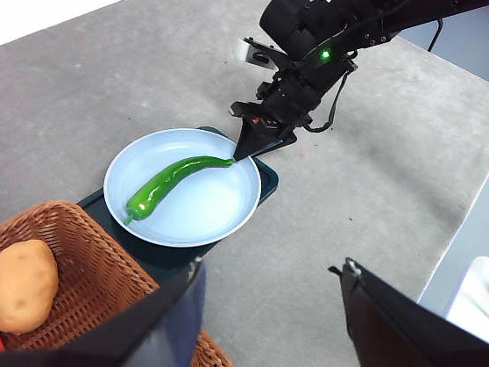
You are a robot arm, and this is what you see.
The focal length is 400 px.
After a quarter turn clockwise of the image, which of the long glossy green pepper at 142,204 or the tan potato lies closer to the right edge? the long glossy green pepper
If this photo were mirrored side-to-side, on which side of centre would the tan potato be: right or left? right
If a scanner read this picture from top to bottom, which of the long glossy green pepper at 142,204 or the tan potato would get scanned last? the tan potato
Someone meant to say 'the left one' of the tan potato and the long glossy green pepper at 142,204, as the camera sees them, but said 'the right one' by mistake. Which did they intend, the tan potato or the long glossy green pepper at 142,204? the tan potato
